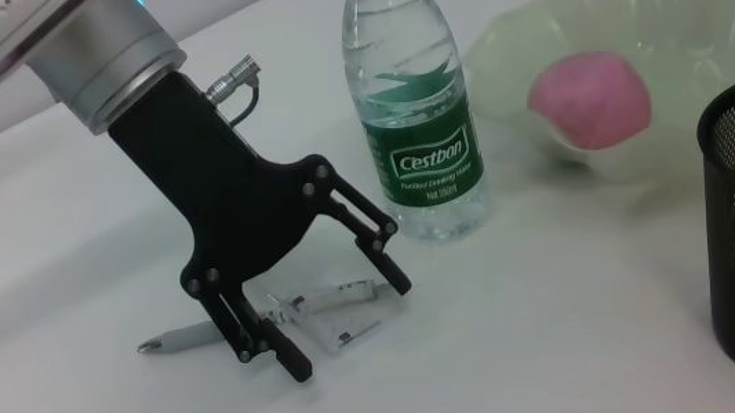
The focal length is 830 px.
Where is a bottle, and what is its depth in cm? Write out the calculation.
Position in the image: (411, 95)
Endpoints: (351, 92), (461, 62)
Size in pixels = sqrt((461 - 351)^2 + (92 - 62)^2) = 114 px
True size: about 5.9 cm
Depth = focal length * true size / size in pixels = 830 * 5.9 / 114 = 43.0 cm
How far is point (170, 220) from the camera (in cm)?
58.4
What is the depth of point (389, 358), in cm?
41.8
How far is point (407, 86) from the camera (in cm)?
41.9
